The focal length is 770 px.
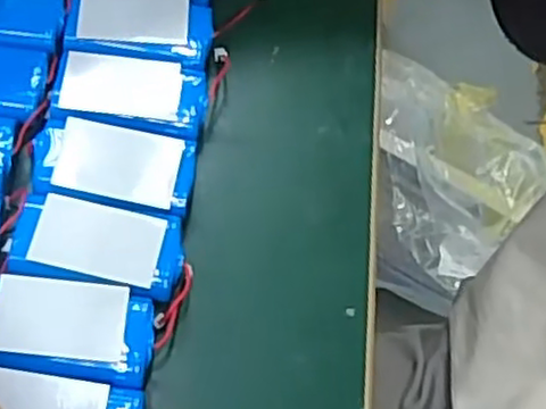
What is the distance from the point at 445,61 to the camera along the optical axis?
1.196 meters

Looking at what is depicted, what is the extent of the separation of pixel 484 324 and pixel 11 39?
28.9cm

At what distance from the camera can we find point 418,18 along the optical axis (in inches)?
45.64

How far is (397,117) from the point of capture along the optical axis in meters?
0.871

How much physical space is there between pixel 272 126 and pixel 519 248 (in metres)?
0.152

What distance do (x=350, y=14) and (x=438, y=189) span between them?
528 millimetres

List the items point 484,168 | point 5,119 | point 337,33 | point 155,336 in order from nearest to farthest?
point 155,336, point 5,119, point 337,33, point 484,168

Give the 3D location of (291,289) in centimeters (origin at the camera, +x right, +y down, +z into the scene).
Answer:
(0.8, 3.6, 33.0)

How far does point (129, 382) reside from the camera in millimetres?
284

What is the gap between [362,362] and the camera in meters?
0.317

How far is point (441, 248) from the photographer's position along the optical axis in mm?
899

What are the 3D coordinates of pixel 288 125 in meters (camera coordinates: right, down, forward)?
(0.007, -0.037, 0.362)

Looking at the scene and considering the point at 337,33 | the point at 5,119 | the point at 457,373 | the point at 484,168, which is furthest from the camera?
the point at 484,168

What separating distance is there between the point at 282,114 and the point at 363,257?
77mm

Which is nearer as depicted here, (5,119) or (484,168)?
(5,119)

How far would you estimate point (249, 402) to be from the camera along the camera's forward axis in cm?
30.5

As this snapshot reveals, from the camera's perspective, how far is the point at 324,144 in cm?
36.0

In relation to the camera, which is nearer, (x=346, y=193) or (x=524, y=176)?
(x=346, y=193)

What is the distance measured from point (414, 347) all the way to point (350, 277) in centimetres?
19.6

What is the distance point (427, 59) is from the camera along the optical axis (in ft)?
3.914

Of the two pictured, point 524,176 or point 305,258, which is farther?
point 524,176

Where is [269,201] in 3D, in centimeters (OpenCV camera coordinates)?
(-0.2, -0.1, 34.5)

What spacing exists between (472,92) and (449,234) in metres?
0.225
